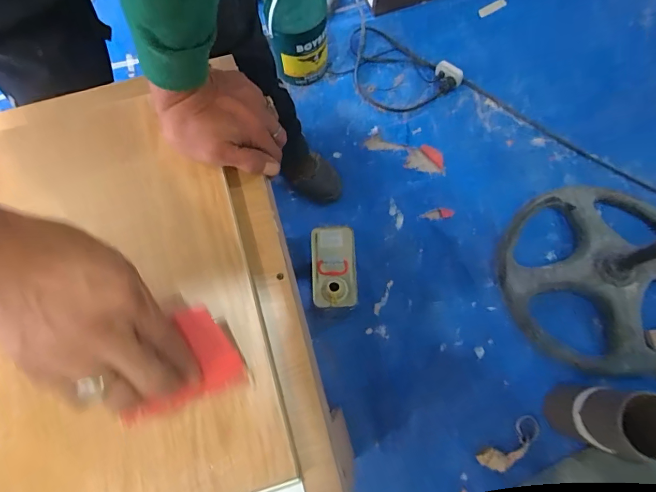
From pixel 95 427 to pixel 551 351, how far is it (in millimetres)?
983

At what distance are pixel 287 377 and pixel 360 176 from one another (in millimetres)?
837

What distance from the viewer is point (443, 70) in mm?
1171

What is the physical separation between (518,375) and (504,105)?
79.1cm

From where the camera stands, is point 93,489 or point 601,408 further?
point 601,408

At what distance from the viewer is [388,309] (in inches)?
39.17

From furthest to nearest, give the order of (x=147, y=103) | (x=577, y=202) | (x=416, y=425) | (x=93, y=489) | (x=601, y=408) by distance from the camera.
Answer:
(x=577, y=202), (x=416, y=425), (x=601, y=408), (x=147, y=103), (x=93, y=489)

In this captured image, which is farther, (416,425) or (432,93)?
(432,93)

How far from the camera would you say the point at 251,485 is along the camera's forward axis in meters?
0.31

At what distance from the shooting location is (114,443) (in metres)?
0.31

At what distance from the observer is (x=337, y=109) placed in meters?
1.18

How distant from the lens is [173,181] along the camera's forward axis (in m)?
0.39

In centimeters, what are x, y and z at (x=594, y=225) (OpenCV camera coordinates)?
(67.2, -5.3, 100.0)

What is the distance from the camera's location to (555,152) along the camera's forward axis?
1.13 meters

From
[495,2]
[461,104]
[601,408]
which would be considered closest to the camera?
[601,408]

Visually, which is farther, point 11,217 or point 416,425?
point 416,425

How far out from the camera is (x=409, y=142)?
115.2 cm

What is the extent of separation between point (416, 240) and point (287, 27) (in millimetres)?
678

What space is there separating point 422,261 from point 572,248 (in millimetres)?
385

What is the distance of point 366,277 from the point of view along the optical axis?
3.332 feet

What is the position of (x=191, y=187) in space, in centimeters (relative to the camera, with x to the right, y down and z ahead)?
(-13.8, -5.9, 38.6)

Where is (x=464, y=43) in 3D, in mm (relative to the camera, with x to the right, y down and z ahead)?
(456, -679, 1310)

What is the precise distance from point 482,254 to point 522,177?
27.2cm
